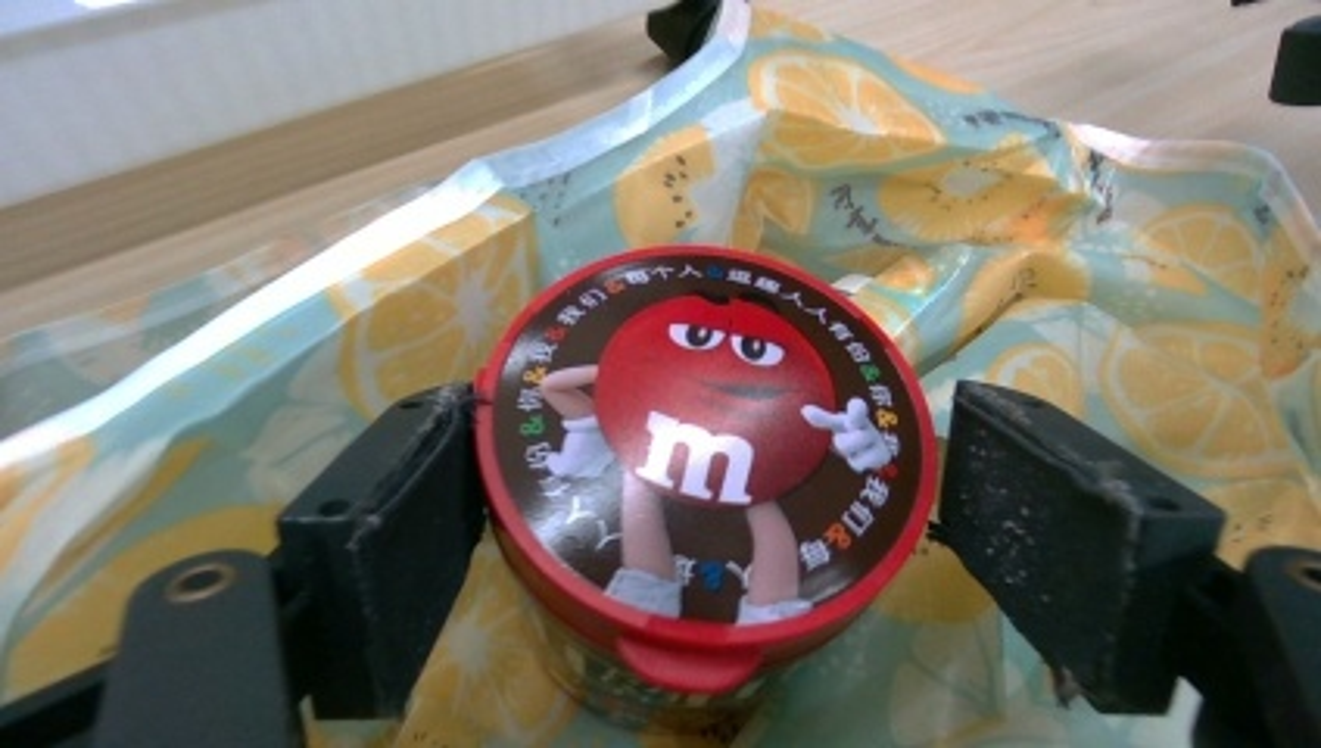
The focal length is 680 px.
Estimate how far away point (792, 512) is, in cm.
7.5
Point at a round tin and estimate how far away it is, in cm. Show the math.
Pixel: (708, 444)
Edges: (626, 254), (788, 662)
Apparent span = sqrt((788 - 626)^2 + (662 - 254)^2) = 439 px
Physical span: about 5.3 cm
Depth = focal length * physical span / apparent span = 680 * 5.3 / 439 = 8.2 cm
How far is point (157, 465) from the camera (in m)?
0.078
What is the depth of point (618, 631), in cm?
6.6
